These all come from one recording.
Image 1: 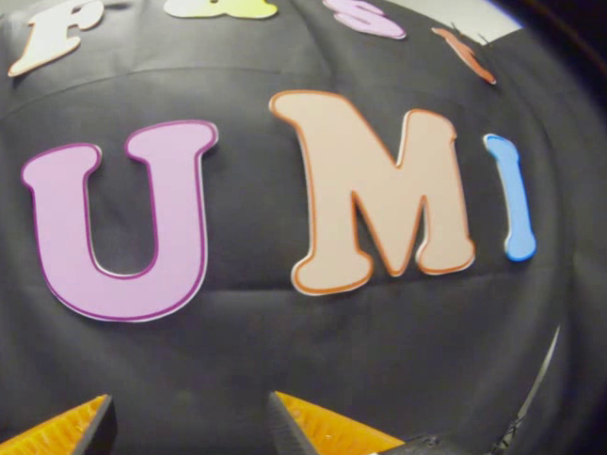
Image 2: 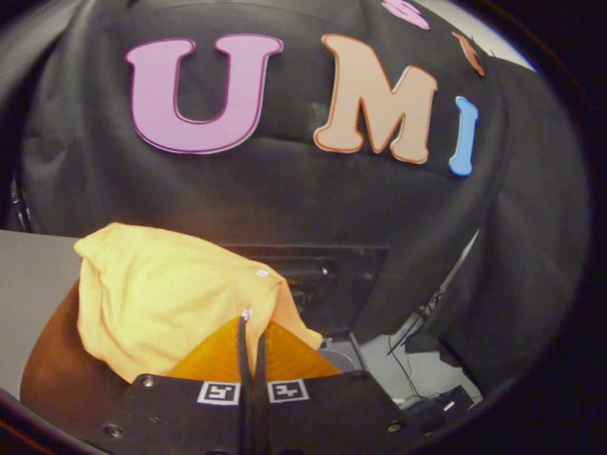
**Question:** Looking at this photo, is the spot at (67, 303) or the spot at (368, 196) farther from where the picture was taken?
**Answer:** spot at (368, 196)

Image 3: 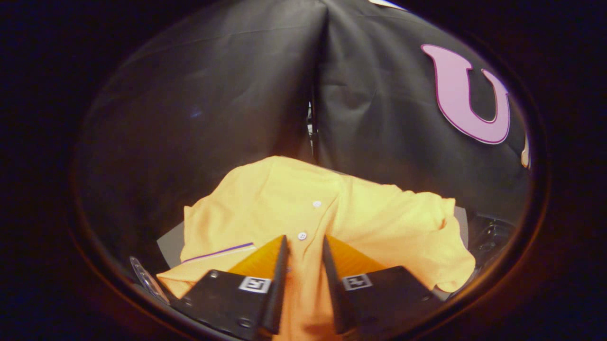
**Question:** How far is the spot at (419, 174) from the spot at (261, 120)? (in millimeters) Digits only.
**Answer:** 443

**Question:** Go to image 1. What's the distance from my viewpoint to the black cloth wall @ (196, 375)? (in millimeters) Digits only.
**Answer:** 337

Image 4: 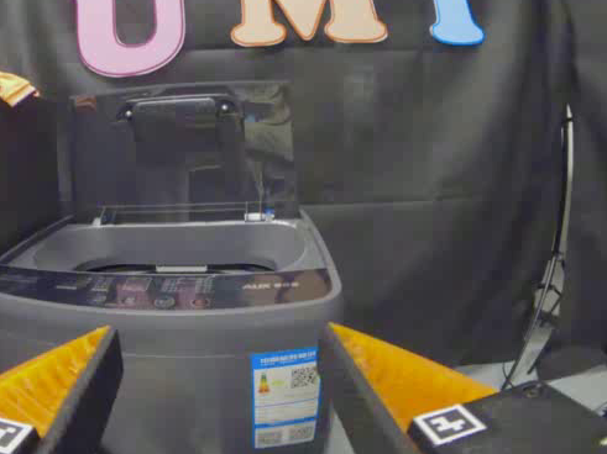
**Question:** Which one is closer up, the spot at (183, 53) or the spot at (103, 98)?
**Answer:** spot at (103, 98)

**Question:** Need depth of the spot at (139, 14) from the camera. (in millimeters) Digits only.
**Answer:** 669

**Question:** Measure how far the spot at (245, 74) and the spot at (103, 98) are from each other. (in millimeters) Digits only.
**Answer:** 306

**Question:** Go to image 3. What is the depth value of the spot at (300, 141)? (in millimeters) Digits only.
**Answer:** 390

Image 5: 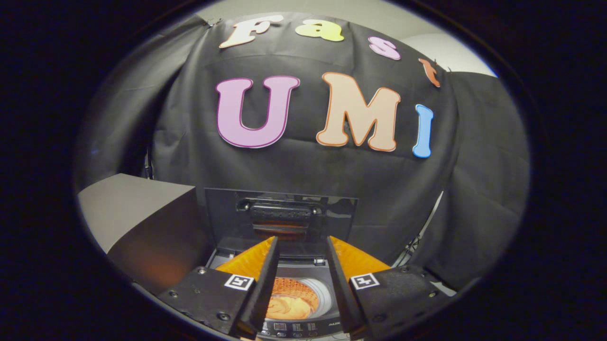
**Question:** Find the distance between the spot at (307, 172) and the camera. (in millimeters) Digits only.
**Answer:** 529

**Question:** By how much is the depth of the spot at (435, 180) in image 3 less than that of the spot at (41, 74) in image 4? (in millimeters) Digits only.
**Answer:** 353

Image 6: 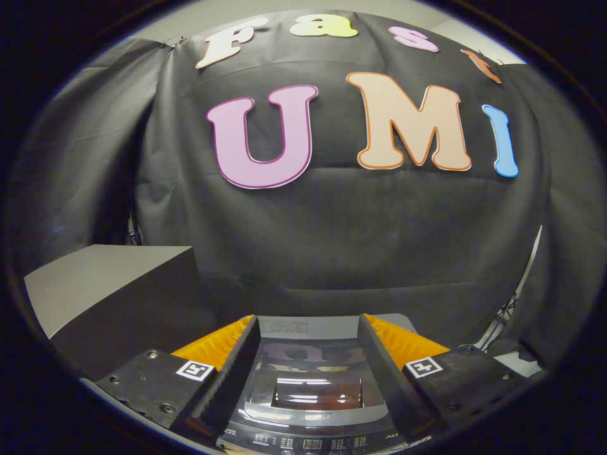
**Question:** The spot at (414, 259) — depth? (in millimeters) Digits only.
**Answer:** 485

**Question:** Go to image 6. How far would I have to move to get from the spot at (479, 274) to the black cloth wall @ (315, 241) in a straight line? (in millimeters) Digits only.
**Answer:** 548

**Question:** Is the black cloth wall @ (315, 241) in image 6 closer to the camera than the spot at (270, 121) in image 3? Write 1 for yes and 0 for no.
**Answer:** 0

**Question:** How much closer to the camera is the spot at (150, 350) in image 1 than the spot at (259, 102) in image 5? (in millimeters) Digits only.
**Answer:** 106

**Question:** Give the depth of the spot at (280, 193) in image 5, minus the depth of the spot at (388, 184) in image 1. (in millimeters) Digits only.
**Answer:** -81

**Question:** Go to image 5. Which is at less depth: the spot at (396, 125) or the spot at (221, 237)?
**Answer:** spot at (221, 237)

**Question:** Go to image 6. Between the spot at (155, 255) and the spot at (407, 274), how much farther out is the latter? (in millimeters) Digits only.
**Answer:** 239

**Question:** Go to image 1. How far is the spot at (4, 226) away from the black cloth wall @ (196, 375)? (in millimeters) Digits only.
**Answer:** 387

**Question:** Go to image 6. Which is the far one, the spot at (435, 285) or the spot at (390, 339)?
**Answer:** spot at (435, 285)

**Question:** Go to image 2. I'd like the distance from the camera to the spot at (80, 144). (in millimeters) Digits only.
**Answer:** 286

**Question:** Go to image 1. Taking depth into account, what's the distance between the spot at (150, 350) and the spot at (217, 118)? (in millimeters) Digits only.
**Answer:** 359

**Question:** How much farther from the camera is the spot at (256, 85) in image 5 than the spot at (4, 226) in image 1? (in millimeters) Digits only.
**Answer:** 118

